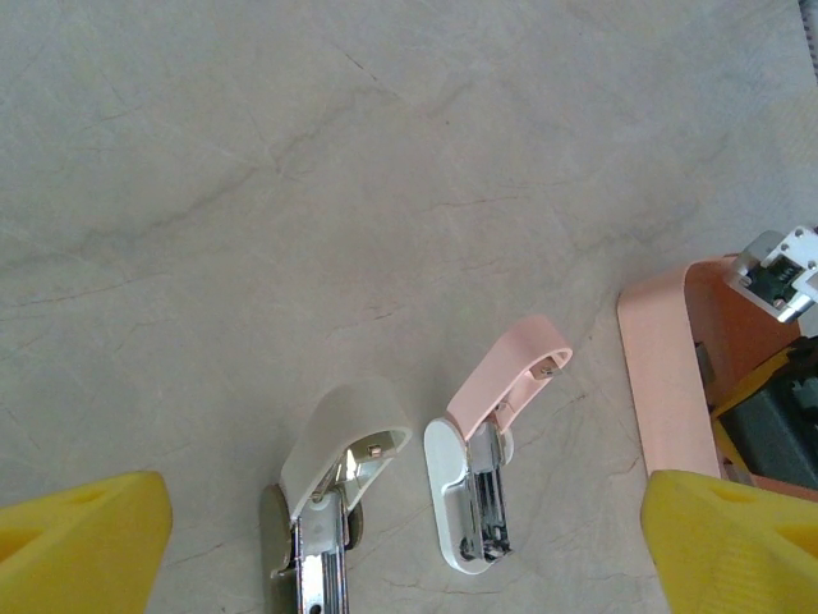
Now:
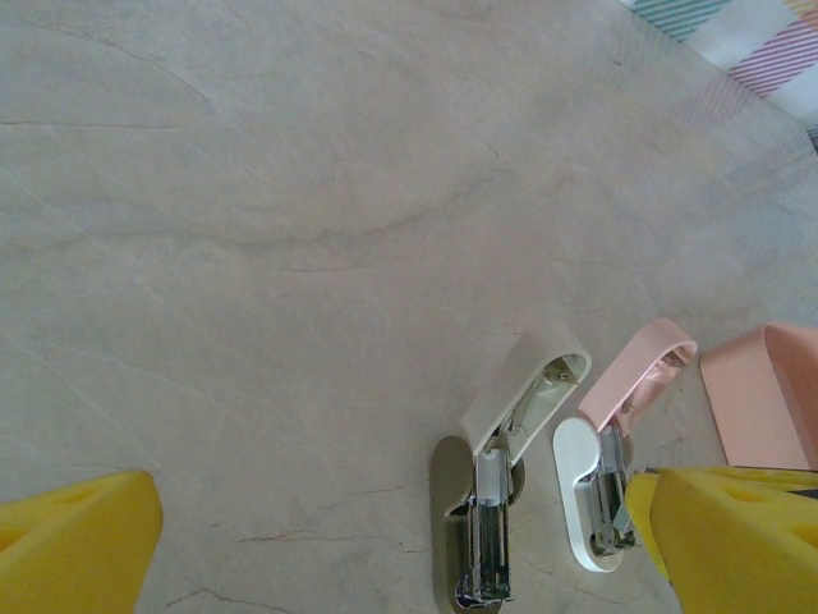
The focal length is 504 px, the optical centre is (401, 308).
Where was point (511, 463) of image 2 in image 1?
[348, 509]
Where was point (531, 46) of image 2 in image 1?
out of view
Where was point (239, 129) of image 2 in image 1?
out of view
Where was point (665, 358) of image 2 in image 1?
[533, 369]
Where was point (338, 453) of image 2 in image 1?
hidden
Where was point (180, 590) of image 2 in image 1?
out of view
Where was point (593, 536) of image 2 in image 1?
[464, 541]
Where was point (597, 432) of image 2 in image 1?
[464, 441]
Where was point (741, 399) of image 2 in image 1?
[653, 346]
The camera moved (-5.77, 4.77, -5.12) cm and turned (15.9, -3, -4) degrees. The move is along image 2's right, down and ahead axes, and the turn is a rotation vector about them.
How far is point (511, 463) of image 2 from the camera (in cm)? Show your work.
Match in image 1: (348, 509)
Lens distortion: small
Corrected for the turn = (348, 509) rotated by (-15.9, 3, 4) degrees = (346, 691)
Shift in y = 691 - 463 = 228 px
Pixels from centre = 691 - 308 = 383 px
Depth = (focal length × move down - pixels from centre × move ahead) / shift = (504 × 4.77 - 383 × (-5.12)) / 228 = (2404.08 - (-1960.96)) / 228 = 4365.04 / 228 = 19.1 cm
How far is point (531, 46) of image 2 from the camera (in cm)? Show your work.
Match in image 1: out of view, so can't triangulate
Estimated depth ≈ 36.8 cm
